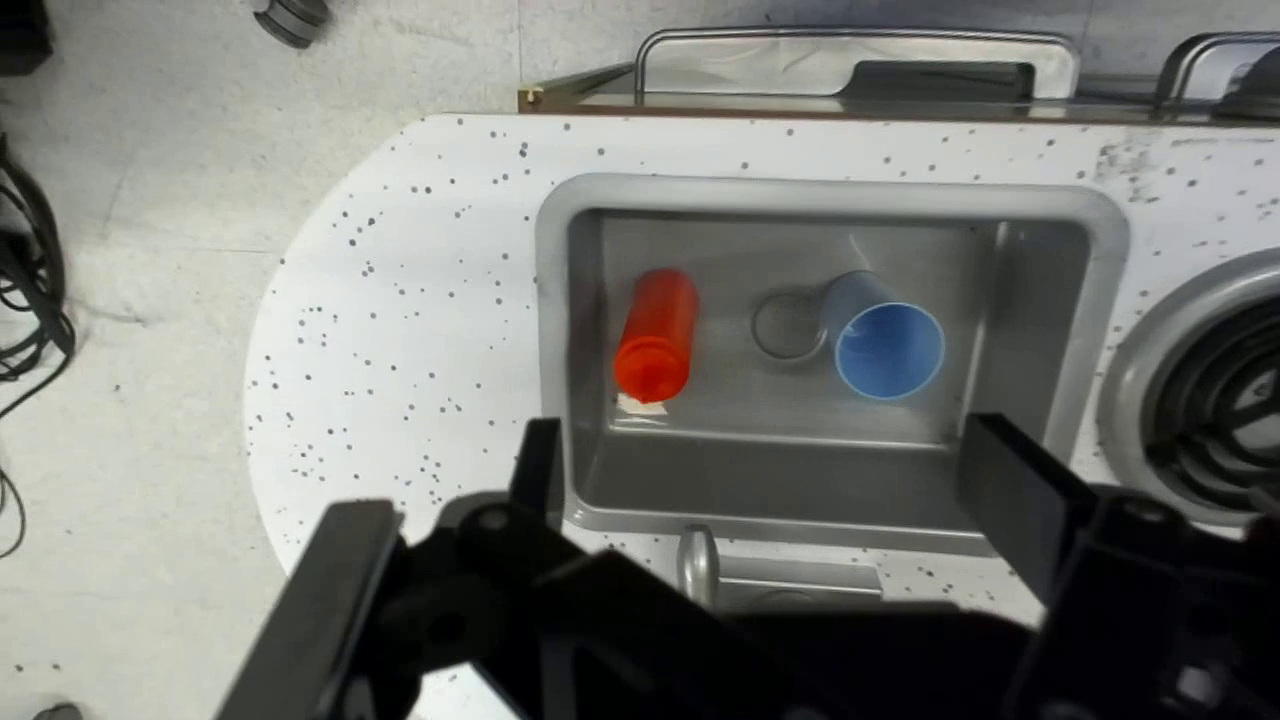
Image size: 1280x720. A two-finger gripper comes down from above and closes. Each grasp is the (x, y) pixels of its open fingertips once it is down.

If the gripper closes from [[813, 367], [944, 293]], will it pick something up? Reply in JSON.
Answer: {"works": true}

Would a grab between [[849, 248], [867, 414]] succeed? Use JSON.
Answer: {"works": true}

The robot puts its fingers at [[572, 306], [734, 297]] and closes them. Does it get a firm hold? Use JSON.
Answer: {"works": false, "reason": "slips"}

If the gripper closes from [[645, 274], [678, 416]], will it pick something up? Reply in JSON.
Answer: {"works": true}

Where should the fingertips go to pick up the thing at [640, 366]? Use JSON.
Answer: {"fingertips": [[599, 332], [712, 356]]}

